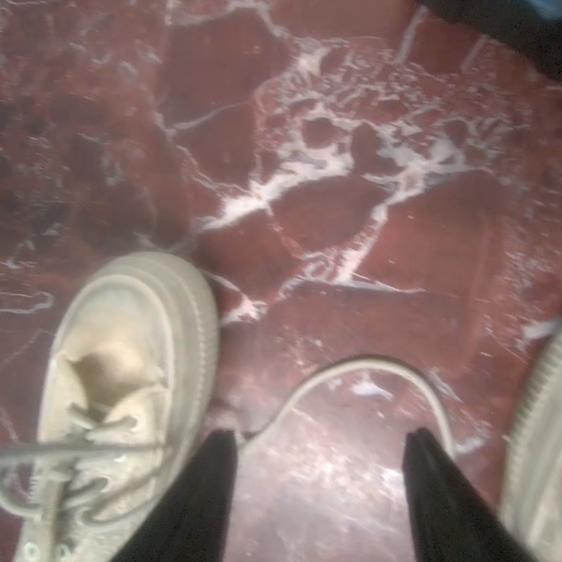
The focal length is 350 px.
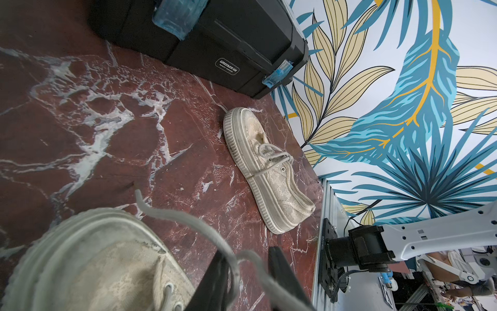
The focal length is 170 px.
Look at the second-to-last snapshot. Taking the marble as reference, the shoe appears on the left side in the photo.
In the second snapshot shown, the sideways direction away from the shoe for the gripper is left.
